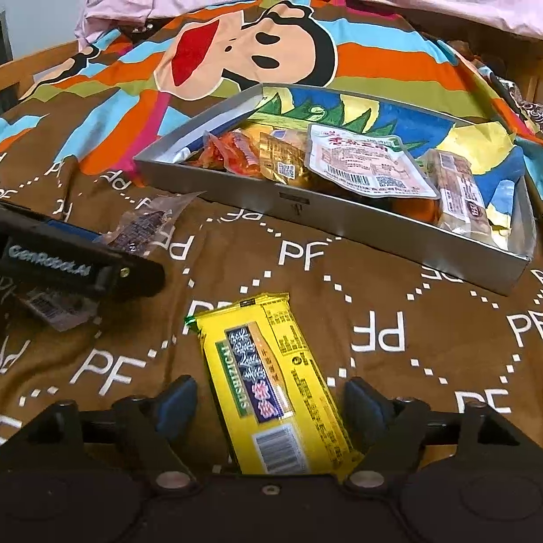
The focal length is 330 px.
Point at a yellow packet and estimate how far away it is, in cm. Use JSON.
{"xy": [283, 422], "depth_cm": 13.7}
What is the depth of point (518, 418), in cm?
12.2
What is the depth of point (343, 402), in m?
0.142
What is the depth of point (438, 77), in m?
0.402
